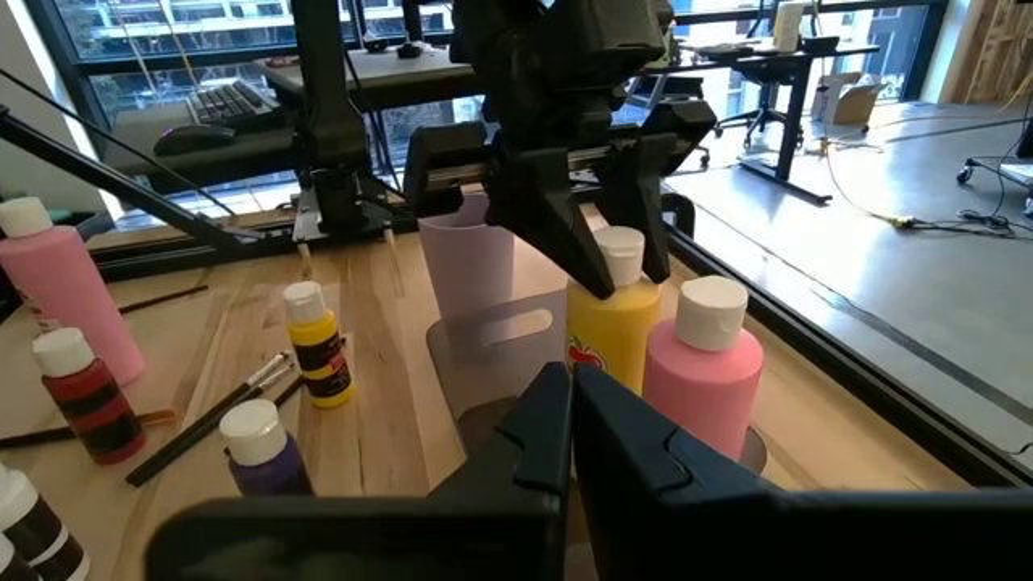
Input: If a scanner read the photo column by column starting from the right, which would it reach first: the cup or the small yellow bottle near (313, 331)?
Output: the cup
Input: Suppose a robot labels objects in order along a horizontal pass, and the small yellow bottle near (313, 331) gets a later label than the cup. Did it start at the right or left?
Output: right
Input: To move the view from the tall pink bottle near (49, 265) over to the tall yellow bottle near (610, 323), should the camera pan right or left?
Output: right
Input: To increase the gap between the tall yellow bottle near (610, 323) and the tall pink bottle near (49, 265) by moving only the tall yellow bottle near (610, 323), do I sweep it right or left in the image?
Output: right
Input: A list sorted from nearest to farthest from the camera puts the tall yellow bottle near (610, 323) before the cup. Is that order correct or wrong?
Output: correct
